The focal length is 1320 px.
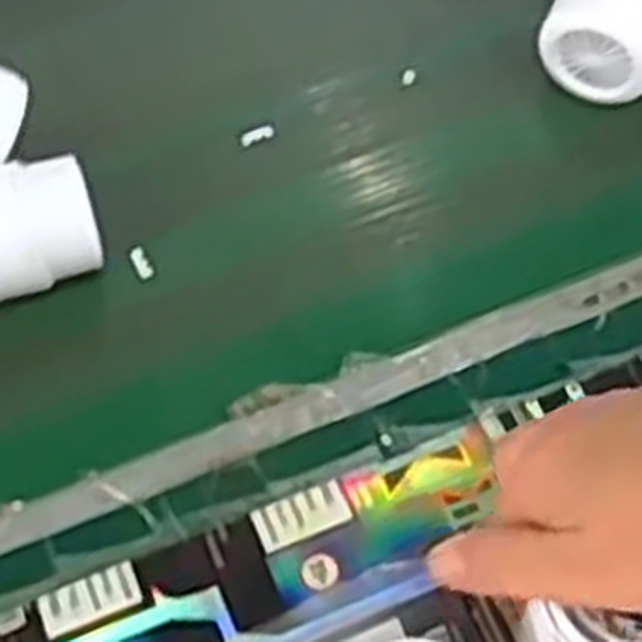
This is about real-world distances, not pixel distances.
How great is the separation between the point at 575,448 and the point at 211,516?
0.150 meters

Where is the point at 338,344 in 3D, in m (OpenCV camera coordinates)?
(0.008, 0.010, 0.592)

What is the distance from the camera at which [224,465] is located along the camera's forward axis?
20.16 inches

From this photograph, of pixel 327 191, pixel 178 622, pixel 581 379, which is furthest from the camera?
pixel 327 191

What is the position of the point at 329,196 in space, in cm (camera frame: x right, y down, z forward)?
(0.4, -5.7, 60.1)

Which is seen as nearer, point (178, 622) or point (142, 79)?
point (178, 622)

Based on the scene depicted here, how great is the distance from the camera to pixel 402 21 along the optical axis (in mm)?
649

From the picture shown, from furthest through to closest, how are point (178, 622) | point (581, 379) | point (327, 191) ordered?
1. point (327, 191)
2. point (581, 379)
3. point (178, 622)

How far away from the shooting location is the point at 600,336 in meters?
0.540

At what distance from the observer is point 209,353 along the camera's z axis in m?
0.579

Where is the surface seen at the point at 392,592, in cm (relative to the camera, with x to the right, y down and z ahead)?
(2.6, 9.8, 48.3)

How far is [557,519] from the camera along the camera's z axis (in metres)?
0.409

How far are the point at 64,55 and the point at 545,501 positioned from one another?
344mm

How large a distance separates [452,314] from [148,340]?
0.449 ft

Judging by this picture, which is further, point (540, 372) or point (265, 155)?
point (265, 155)

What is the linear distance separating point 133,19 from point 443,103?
0.160 metres

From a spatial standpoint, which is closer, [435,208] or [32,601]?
[32,601]

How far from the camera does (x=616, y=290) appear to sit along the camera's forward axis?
55.8 centimetres

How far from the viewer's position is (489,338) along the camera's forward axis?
54.3 centimetres

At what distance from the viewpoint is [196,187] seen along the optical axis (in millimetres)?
595

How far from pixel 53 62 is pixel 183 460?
223 mm

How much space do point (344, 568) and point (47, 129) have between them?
9.78 inches

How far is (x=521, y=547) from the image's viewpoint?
41.4 cm
